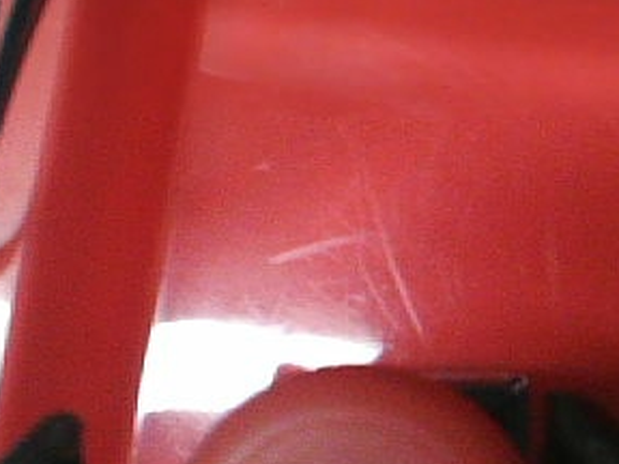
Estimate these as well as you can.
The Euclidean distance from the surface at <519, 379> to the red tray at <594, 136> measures 4.2 centimetres.
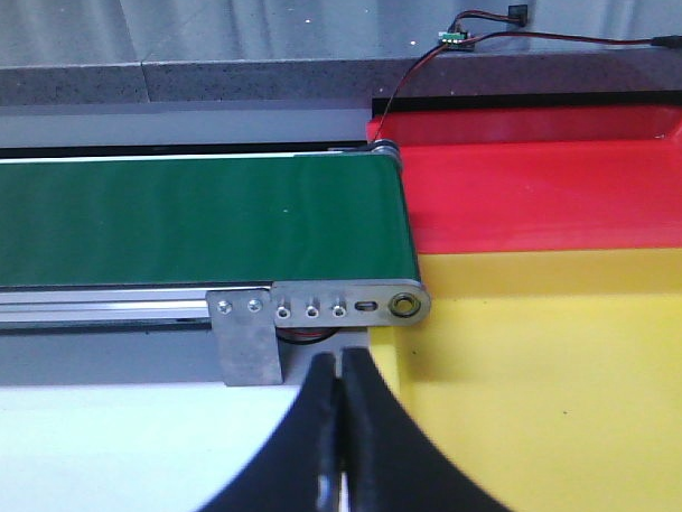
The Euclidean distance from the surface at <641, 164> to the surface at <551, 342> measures 27.7 centimetres.
